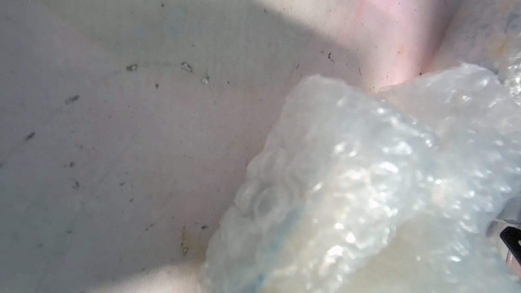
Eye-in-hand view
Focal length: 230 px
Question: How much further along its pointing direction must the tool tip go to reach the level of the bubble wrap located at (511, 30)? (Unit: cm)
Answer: 9.1

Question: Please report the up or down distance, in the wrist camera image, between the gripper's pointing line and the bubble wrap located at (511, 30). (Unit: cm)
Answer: up: 8.3

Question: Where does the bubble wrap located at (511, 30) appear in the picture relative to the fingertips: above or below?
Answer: above

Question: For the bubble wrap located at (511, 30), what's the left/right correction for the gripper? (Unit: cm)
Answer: right: 16.3

